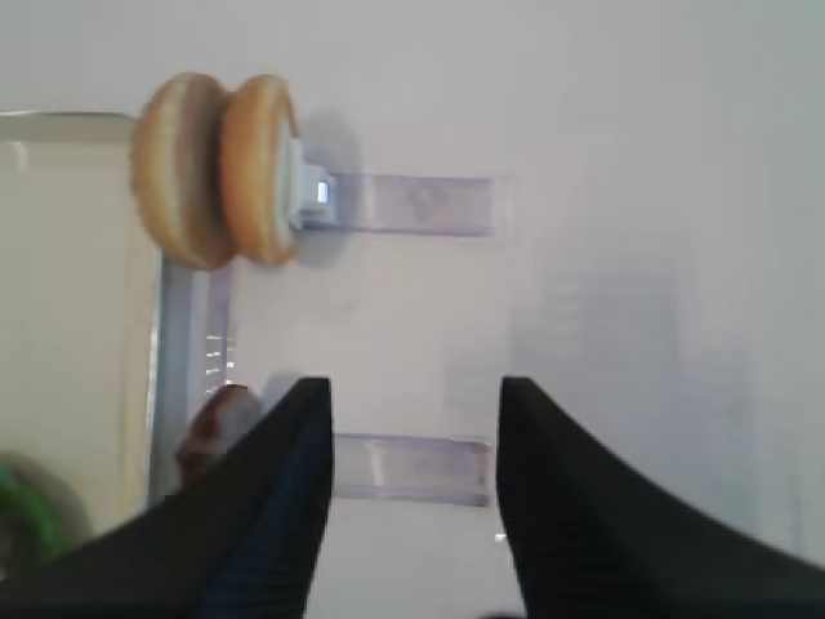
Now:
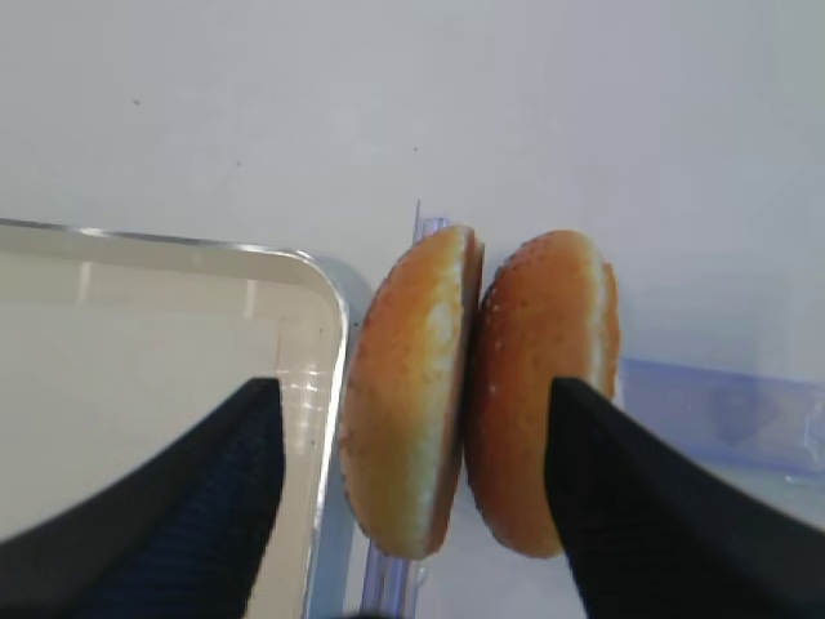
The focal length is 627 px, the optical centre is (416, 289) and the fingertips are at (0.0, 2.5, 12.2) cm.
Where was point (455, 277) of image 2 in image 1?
[179, 90]
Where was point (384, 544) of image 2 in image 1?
[162, 242]
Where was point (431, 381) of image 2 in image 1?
[162, 139]
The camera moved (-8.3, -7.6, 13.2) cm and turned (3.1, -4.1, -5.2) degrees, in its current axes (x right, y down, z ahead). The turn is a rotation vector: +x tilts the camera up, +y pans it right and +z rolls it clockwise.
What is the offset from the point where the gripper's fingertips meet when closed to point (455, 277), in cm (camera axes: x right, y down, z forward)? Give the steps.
Match in image 1: (179, 90)
Lens distortion: small
Without the rotation = (179, 90) rotated by (-3.1, 4.1, 5.2) degrees = (249, 113)
Disparity in x = 249 - 455 = -206 px
Pixels from centre = 249 - 416 = -167 px
Depth = (focal length × move right - pixels from centre × move ahead) / disparity = (627 × (-8.3) - (-167) × 13.2) / (-206) = (-5204.1 - (-2204.4)) / (-206) = -2999.7 / (-206) = 14.6 cm
Right of the camera = (x - centre x) × depth / focal length = (455 - 416) × 14.6 / 627 = 0.9 cm
Down from the camera = (y - centre y) × depth / focal length = (277 - 289) × 14.6 / 627 = -0.3 cm
From the fingertips = (right, down, depth) - fingertips = (0.9, -0.3, 14.6) - (0.0, 2.5, 12.2) = (0.9, -2.8, 2.4) cm
If I closed now, would that point be between the fingertips? no
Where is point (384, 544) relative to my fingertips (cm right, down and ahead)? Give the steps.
Match in image 1: (162, 242)
Lens distortion: small
Without the rotation = (162, 242) rotated by (-3.1, 4.1, 5.2) degrees = (217, 257)
Disparity in y = 257 - 544 = -287 px
Pixels from centre = 257 - 289 = -32 px
Depth = (focal length × move down - pixels from centre × move ahead) / disparity = (627 × (-7.6) - (-32) × 13.2) / (-287) = (-4765.2 - (-422.4)) / (-287) = -4342.8 / (-287) = 15.1 cm
Right of the camera = (x - centre x) × depth / focal length = (384 - 416) × 15.1 / 627 = -0.8 cm
Down from the camera = (y - centre y) × depth / focal length = (544 - 289) × 15.1 / 627 = 6.1 cm
From the fingertips = (right, down, depth) - fingertips = (-0.8, 6.1, 15.1) - (0.0, 2.5, 12.2) = (-0.8, 3.6, 2.9) cm
If I closed now, would that point be between the fingertips? no
